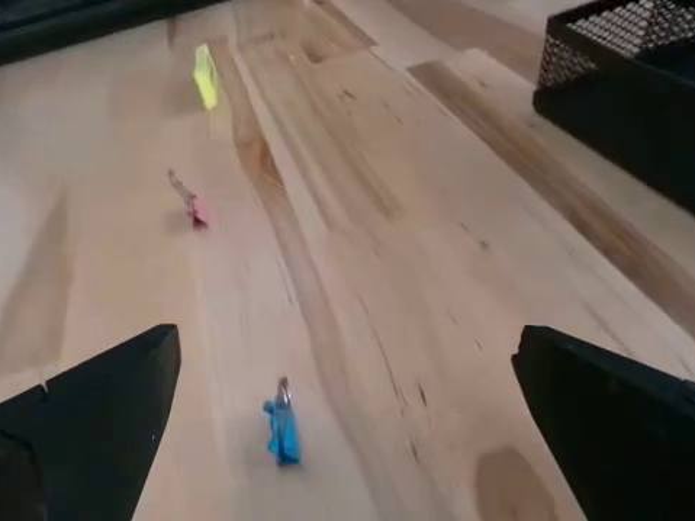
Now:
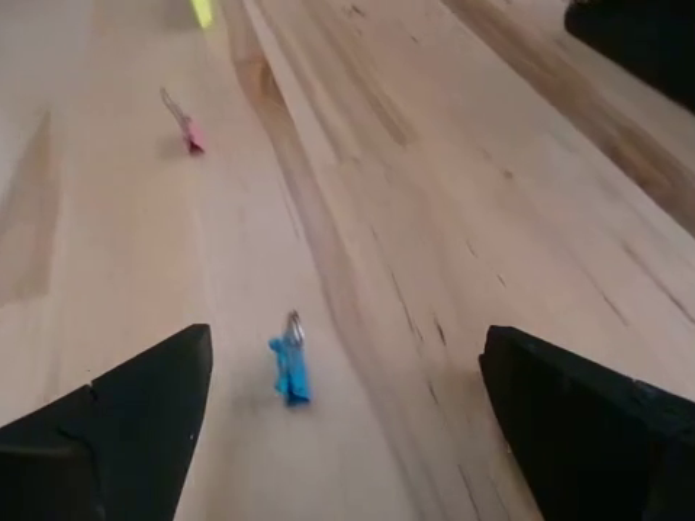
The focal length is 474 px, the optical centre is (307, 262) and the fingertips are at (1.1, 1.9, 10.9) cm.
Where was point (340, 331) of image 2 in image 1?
[329, 395]
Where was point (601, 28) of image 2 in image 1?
[567, 110]
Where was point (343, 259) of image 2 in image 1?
[333, 326]
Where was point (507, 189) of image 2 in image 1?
[483, 259]
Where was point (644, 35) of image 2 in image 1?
[602, 118]
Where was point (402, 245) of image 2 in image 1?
[388, 314]
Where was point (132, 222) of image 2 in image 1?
[139, 293]
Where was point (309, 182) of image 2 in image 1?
[303, 254]
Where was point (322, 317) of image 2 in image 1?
[314, 382]
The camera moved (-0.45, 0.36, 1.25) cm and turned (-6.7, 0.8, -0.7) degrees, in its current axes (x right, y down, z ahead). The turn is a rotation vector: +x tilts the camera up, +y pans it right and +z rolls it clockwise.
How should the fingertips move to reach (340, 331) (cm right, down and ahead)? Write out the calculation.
In image 1: (329, 395)
Lens distortion: small
With the camera's turn undone = (329, 395) rotated by (6.7, -0.8, 0.7) degrees = (321, 337)
Shift in x = 321 - 340 = -19 px
Pixels from centre = 321 - 307 = 14 px
Depth = (focal length * move right - pixels from centre * move ahead) / shift = (474 * (-0.45) - 14 * 1.25) / (-19) = (-213.3 - 17.5) / (-19) = -230.8 / (-19) = 12.1 cm
Right of the camera = (x - centre x) * depth / focal length = (340 - 307) * 12.1 / 474 = 0.8 cm
Down from the camera = (y - centre y) * depth / focal length = (331 - 262) * 12.1 / 474 = 1.8 cm
From the fingertips = (right, down, depth) - fingertips = (0.8, 1.8, 12.1) - (1.1, 1.9, 10.9) = (-0.3, -0.1, 1.2) cm
Between the fingers? maybe
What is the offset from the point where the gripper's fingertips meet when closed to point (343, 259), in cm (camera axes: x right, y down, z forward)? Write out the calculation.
In image 1: (333, 326)
Lens distortion: small
With the camera's turn undone = (333, 326) rotated by (6.7, -0.8, 0.7) degrees = (326, 270)
Shift in x = 326 - 343 = -17 px
Pixels from centre = 326 - 307 = 19 px
Depth = (focal length * move right - pixels from centre * move ahead) / shift = (474 * (-0.45) - 19 * 1.25) / (-17) = (-213.3 - 23.75) / (-17) = -237.05 / (-17) = 13.9 cm
Right of the camera = (x - centre x) * depth / focal length = (343 - 307) * 13.9 / 474 = 1.1 cm
Down from the camera = (y - centre y) * depth / focal length = (259 - 262) * 13.9 / 474 = -0.1 cm
From the fingertips = (right, down, depth) - fingertips = (1.1, -0.1, 13.9) - (1.1, 1.9, 10.9) = (0.0, -2.0, 3.0) cm
Between the fingers? no
